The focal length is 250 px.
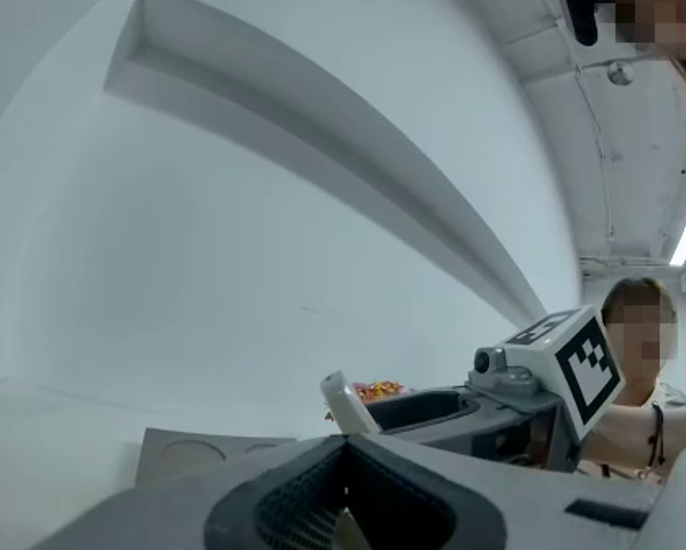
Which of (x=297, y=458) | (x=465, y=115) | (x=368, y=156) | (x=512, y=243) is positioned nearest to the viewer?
(x=297, y=458)

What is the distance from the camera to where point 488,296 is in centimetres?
115.7

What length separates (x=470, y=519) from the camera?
0.036m

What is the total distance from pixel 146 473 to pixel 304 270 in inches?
18.56

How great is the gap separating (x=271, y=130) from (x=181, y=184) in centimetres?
24.1

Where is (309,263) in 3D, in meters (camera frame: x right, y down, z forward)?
(-0.078, -0.028, 0.577)

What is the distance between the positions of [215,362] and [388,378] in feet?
1.666

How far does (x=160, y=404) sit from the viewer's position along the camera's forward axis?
0.362 m

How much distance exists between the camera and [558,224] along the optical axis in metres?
1.804

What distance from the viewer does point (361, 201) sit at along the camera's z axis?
68.1cm

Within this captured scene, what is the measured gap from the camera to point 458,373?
0.981 metres

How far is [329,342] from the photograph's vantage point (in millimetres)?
597

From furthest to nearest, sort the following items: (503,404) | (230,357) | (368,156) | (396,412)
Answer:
(368,156) > (230,357) > (396,412) > (503,404)

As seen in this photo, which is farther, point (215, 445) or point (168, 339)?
point (168, 339)

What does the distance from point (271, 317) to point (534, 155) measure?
1.933 meters

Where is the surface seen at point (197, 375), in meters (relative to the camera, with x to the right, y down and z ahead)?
(-0.285, 0.188, 0.414)

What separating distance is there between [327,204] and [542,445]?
601 millimetres

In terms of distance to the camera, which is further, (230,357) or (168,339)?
(230,357)

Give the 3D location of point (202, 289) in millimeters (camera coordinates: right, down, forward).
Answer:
(-268, 22, 437)

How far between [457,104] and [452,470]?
1.017 metres

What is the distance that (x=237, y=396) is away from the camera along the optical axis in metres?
0.454

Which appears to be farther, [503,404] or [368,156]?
[368,156]

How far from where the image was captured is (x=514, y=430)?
0.342 ft
